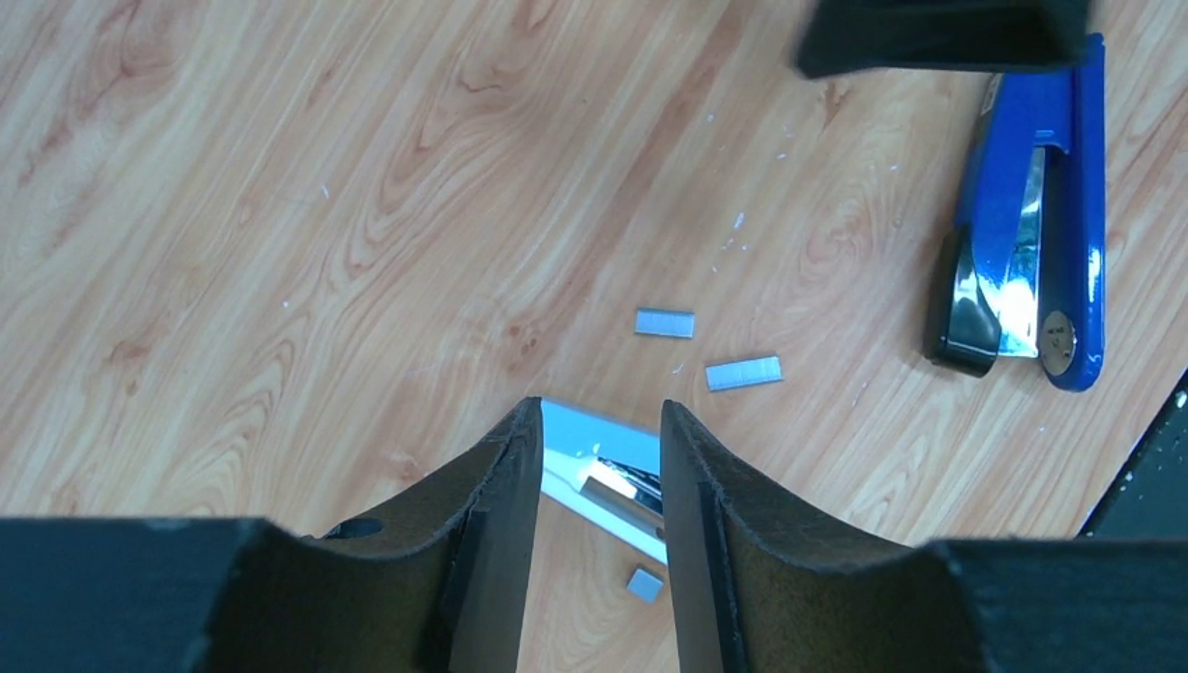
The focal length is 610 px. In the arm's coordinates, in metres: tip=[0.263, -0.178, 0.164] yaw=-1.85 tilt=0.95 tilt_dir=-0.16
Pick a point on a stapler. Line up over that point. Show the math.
Stapler: at (1016, 297)
Going straight down, the gripper lands at: (646, 395)
Offset right in the image ≈ 0.164 m
Offset up in the image ≈ 0.046 m
Image right, in the arm's axes = (cos(yaw), sin(yaw)) = (cos(-1.85), sin(-1.85)) = (-0.276, -0.961)
Image up, in the arm's axes = (-sin(yaw), cos(yaw)) = (0.961, -0.276)
Move = offset right * image right + offset up * image up = 0.164 * (-0.276, -0.961) + 0.046 * (0.961, -0.276) = (-0.001, -0.170) m
Target = tip + move = (0.263, -0.178) + (-0.001, -0.170) = (0.262, -0.348) m
Length of the move = sqrt((-0.001)^2 + (-0.170)^2) = 0.170 m
Lined up already (within 0.02 m)? 0.170 >= 0.02, so no
